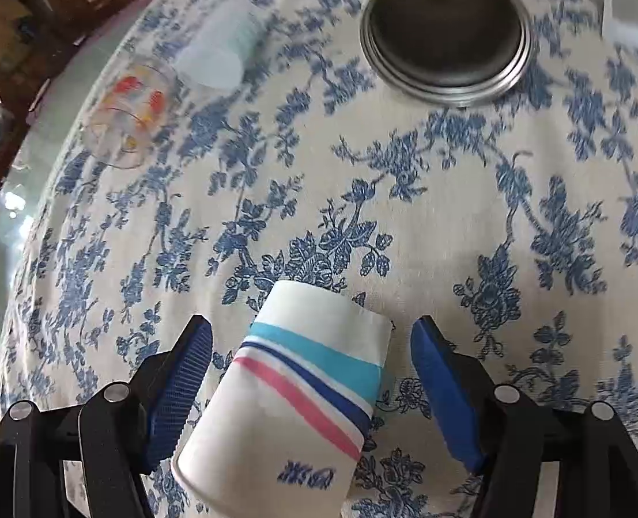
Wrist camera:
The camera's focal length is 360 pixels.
Prompt: The paper cup at pixel (x=290, y=403) — depth? Tell me briefly.
Response: Somewhere near 108 mm.

Prompt: I'd like to know how much farther pixel (x=541, y=7) is than the tablecloth at pixel (x=572, y=248) from where the camera is. Tell me briefly.
Response: About 46 mm further away.

Prompt: Depth-wise, which is further back, pixel (x=128, y=236) or pixel (x=321, y=162)? Tell me briefly.
Response: pixel (x=128, y=236)

Prompt: What's the camera's distance to pixel (x=195, y=25)? Tell me briefly.
Response: Depth: 372 mm.

